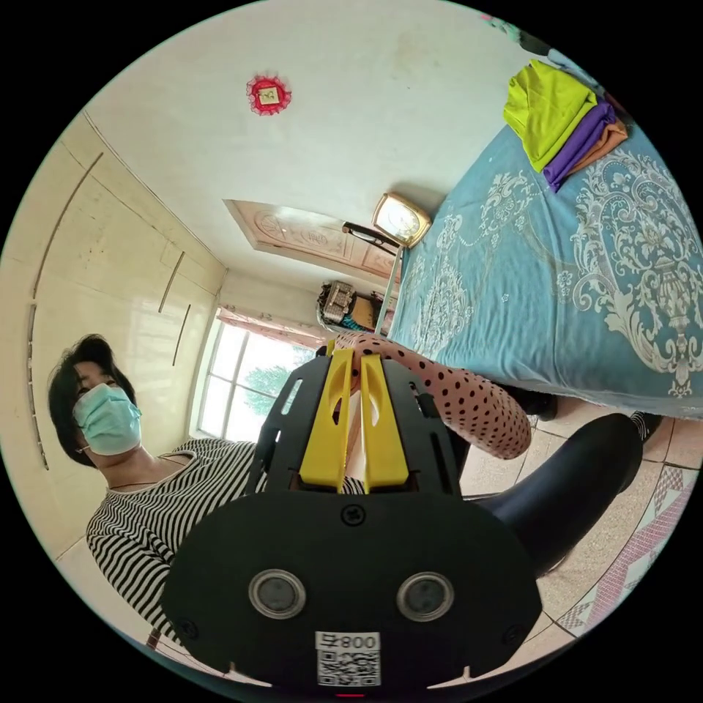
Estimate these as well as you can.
Query: I'd like the distance from the camera to the spot at pixel (x=460, y=336). [m] Roughly is fine. Use a full sentence.
Result: Measured from the camera, the spot at pixel (x=460, y=336) is 0.7 meters away.
Query: I need to know: is the spot at pixel (x=175, y=359) over 5 meters from the camera? Answer yes or no.
Result: No
Query: Compute the depth of the spot at pixel (x=370, y=307) in camera coordinates. [m] Roughly is fine. Use a full sentence.
Result: Measured from the camera, the spot at pixel (x=370, y=307) is 3.6 meters away.
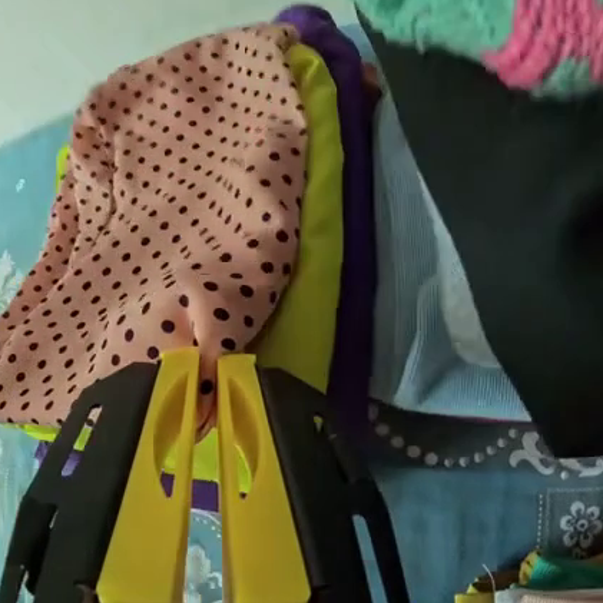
Query: I'd like the distance from the camera to the spot at pixel (x=420, y=542). [m] Roughly is fine. Use a full sentence.
Result: Measured from the camera, the spot at pixel (x=420, y=542) is 0.3 meters away.
Query: I need to know: is the spot at pixel (x=12, y=287) over 1 meter from the camera? Answer yes or no.
Result: No
Query: Compute the depth of the spot at pixel (x=430, y=592) in camera coordinates. [m] Roughly is fine. Use a full sentence.
Result: Measured from the camera, the spot at pixel (x=430, y=592) is 0.3 meters away.
